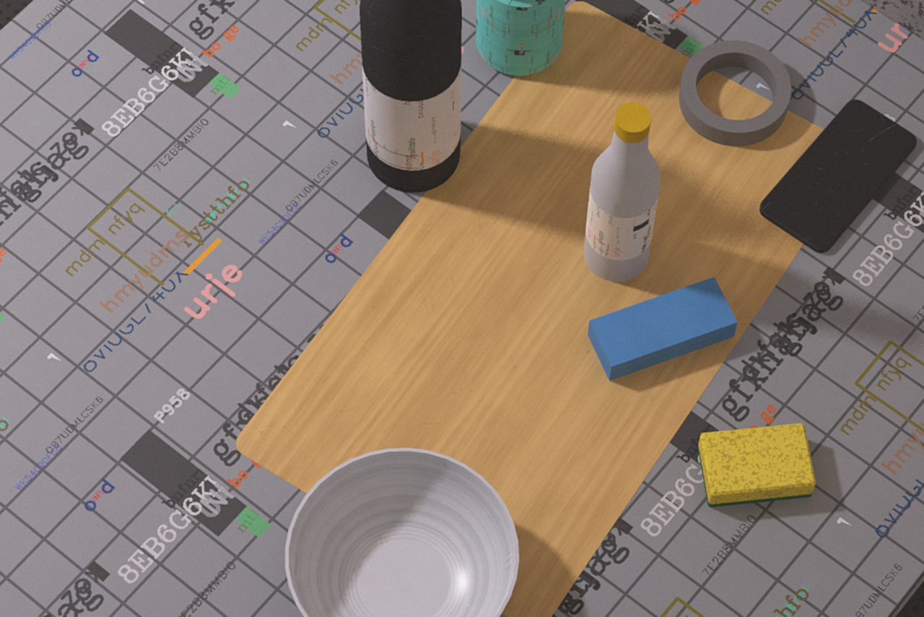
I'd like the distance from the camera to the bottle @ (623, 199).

approx. 2.13 m

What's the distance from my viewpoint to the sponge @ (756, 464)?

approx. 2.14 m

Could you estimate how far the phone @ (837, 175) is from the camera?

approx. 2.30 m

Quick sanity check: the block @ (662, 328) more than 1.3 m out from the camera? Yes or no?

yes

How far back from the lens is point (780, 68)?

approx. 2.34 m

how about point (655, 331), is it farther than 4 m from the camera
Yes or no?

no

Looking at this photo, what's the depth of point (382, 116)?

approx. 2.20 m

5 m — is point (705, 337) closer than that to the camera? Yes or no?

yes

